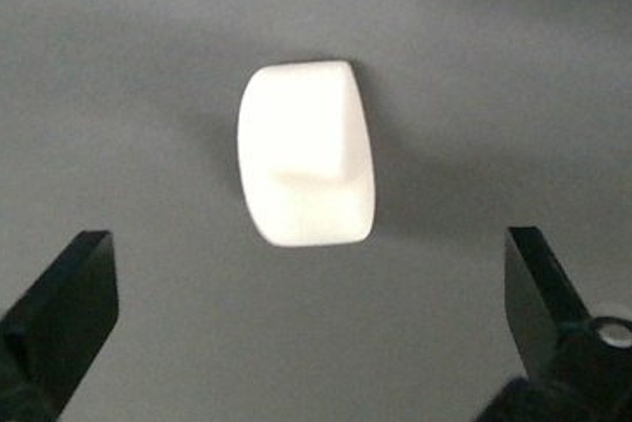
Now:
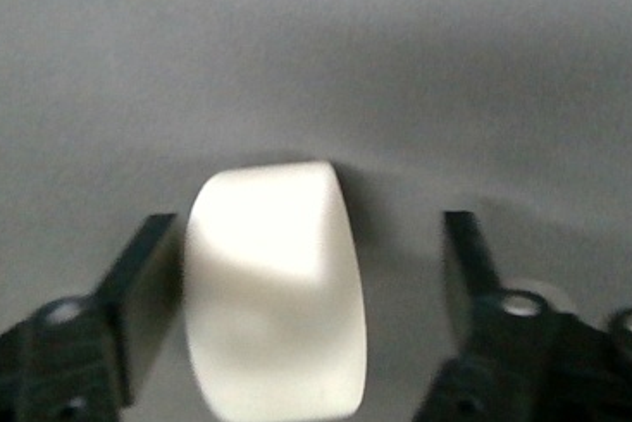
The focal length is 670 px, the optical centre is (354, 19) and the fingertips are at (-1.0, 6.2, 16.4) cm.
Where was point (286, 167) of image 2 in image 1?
[312, 65]
